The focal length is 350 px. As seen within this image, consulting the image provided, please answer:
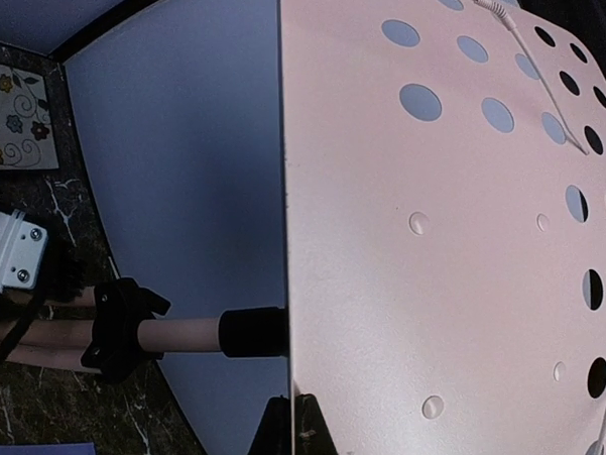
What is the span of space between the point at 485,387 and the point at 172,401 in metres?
0.731

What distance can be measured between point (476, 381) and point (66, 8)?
0.809m

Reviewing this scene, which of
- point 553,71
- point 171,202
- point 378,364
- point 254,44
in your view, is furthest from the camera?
point 171,202

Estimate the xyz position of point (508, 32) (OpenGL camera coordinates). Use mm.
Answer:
(127, 120, -164)

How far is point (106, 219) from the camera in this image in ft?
2.101

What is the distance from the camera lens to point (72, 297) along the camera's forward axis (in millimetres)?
166

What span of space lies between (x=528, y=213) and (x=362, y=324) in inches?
3.60

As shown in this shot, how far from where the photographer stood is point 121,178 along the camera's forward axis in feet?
2.049

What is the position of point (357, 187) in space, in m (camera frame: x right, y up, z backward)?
(0.018, 0.013, -0.113)

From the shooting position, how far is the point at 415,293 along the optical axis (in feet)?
0.356

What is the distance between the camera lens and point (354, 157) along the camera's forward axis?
0.379 ft

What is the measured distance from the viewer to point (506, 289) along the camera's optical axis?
0.386ft

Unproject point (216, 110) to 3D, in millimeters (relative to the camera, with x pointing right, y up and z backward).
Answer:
(-156, 212, -588)

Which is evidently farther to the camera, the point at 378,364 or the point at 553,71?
the point at 553,71

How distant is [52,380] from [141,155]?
17.25 inches

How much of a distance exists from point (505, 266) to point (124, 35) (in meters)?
0.770

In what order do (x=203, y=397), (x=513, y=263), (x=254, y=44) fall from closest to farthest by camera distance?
(x=513, y=263)
(x=254, y=44)
(x=203, y=397)

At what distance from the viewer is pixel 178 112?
1.952ft

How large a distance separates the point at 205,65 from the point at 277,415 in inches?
24.96

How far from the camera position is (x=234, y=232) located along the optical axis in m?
0.618

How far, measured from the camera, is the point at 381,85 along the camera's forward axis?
0.417ft

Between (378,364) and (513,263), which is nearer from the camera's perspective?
(378,364)
